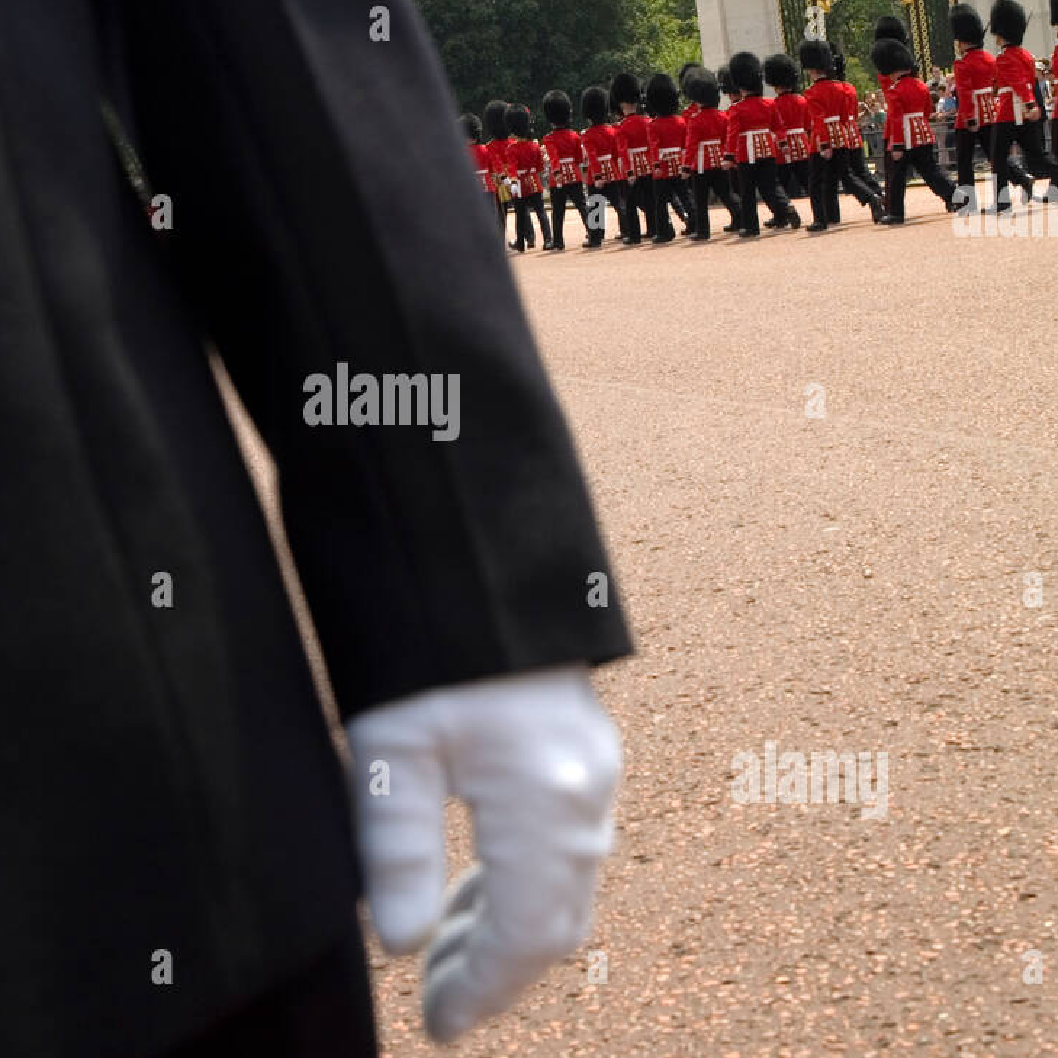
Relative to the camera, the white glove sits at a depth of 1.49 m.
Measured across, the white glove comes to 0.11 m.
